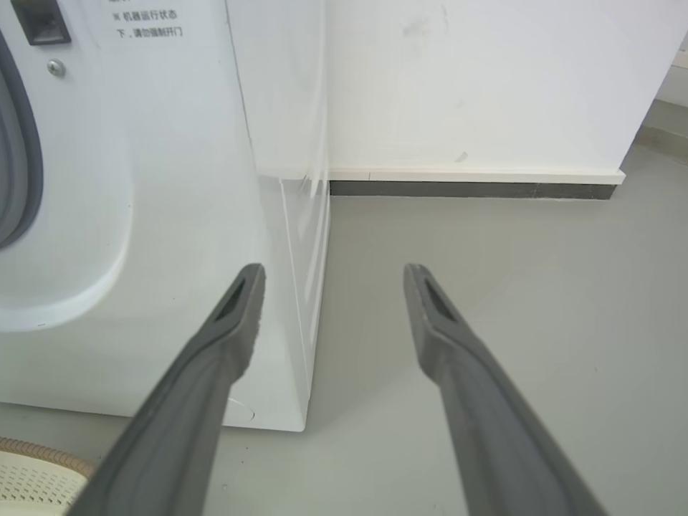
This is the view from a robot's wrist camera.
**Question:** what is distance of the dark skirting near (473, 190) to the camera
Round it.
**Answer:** 0.87m

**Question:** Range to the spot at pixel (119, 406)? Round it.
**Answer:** 0.44m

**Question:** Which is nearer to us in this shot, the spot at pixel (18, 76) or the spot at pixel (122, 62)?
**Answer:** The spot at pixel (122, 62)

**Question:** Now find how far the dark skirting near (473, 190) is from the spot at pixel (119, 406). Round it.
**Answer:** 0.82m

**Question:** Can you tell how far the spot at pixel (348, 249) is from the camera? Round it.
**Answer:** 0.76m

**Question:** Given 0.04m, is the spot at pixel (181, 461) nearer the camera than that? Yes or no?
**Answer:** No

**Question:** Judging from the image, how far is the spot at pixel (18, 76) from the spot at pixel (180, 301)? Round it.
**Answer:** 0.17m

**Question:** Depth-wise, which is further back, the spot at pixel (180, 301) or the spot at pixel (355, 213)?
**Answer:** The spot at pixel (355, 213)

